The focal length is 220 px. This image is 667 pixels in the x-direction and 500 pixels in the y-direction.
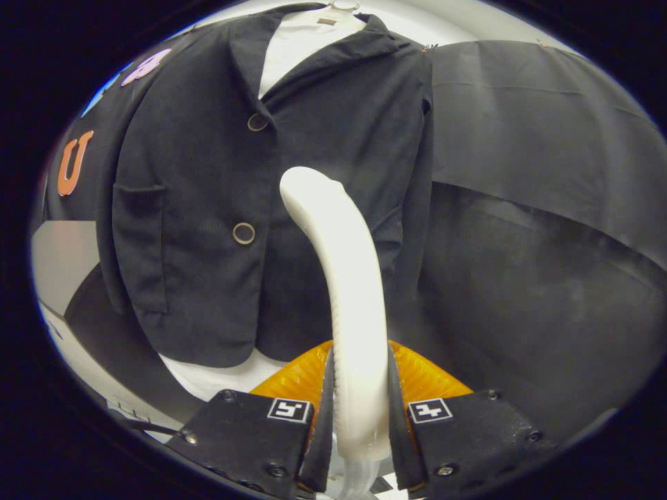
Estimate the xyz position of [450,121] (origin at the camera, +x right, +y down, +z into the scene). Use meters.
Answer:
(0.271, -0.369, 0.405)

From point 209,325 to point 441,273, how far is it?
456 millimetres

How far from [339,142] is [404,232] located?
144 millimetres

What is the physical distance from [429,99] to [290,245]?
0.257 m

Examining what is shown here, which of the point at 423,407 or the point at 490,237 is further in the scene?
the point at 490,237

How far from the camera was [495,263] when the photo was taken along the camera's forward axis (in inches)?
13.71

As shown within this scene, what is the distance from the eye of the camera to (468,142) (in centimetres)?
37.1

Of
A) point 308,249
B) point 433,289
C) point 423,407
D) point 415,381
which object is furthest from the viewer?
point 433,289

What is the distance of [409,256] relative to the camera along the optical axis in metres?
0.267

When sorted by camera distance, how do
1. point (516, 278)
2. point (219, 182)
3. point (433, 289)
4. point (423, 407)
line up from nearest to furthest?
1. point (423, 407)
2. point (219, 182)
3. point (516, 278)
4. point (433, 289)

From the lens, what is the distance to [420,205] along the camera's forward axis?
0.809 feet

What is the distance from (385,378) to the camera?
91 millimetres

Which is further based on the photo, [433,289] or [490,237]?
[433,289]

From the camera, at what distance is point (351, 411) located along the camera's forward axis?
79 millimetres

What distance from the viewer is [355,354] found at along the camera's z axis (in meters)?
0.098

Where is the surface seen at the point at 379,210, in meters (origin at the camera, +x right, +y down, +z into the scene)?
(0.046, -0.047, 0.222)

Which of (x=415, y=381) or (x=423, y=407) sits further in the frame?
(x=415, y=381)

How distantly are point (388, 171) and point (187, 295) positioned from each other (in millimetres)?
240

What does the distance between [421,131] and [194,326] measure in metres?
0.339

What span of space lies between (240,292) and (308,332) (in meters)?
0.087

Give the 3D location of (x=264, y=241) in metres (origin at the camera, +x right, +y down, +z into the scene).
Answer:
(-0.060, -0.009, 0.186)

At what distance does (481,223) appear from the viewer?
371 millimetres

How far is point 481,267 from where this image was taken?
0.377m
